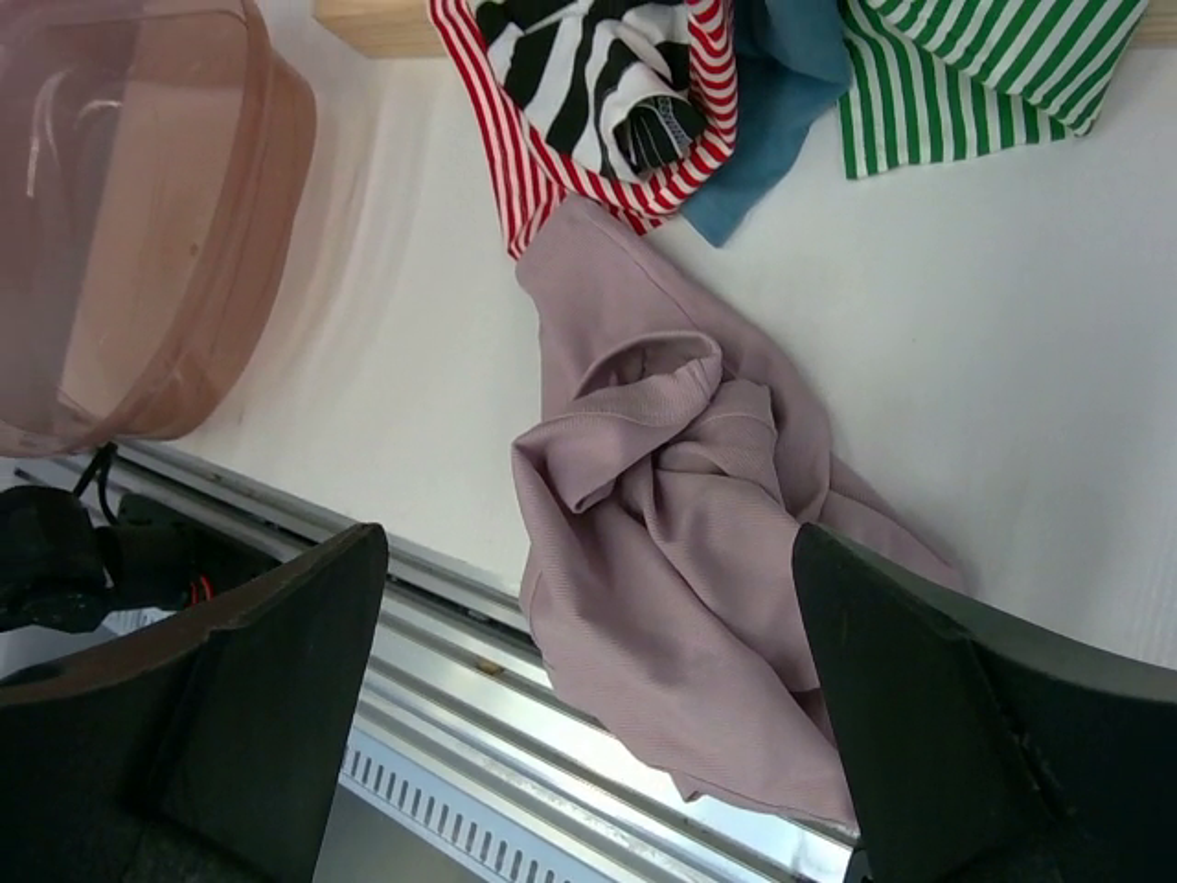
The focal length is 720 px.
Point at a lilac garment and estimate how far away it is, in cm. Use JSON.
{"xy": [675, 460], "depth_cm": 33.5}
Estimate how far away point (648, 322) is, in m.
0.38
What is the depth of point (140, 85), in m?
0.64
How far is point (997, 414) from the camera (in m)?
0.31
